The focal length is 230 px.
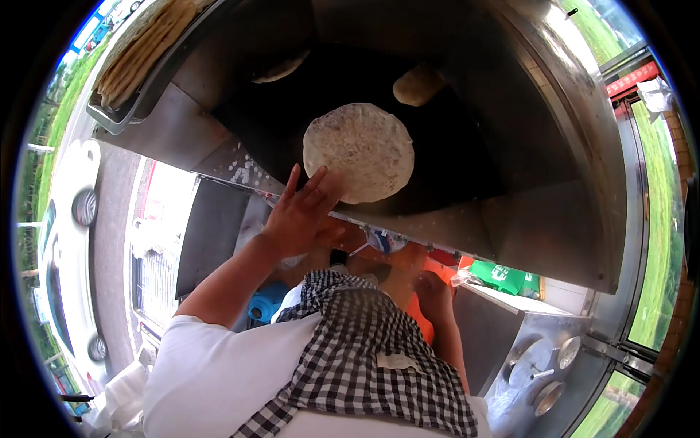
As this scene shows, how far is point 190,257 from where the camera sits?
1.844 feet

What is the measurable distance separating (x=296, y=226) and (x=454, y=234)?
33.0 cm

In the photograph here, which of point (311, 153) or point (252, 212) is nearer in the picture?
point (311, 153)

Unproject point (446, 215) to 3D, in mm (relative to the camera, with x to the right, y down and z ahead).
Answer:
(190, -35, 459)

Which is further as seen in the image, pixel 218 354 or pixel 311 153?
pixel 311 153

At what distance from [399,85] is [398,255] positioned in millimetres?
902

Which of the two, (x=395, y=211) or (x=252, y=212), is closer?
(x=395, y=211)

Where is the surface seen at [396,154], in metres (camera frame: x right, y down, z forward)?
(0.072, -0.151, 0.415)

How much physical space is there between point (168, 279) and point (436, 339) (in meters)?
0.893

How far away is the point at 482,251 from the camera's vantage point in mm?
474

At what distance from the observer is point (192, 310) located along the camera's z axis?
267 mm

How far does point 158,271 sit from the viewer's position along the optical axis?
1.919ft

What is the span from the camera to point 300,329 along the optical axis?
0.236 meters

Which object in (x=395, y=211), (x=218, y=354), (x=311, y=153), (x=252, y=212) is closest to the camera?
(x=218, y=354)

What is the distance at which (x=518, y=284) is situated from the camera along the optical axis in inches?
48.20

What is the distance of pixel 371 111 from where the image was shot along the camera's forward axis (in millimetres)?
413

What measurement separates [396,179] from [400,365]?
31.8 centimetres

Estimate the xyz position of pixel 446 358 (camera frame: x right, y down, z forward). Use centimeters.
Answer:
(18.1, 26.1, 38.7)

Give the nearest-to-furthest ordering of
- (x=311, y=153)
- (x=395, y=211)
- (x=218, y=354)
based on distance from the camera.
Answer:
(x=218, y=354) → (x=311, y=153) → (x=395, y=211)

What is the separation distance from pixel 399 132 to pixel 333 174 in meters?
0.161

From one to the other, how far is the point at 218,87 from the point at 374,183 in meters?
0.362

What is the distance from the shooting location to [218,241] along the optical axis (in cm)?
70.8

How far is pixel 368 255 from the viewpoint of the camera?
3.950ft
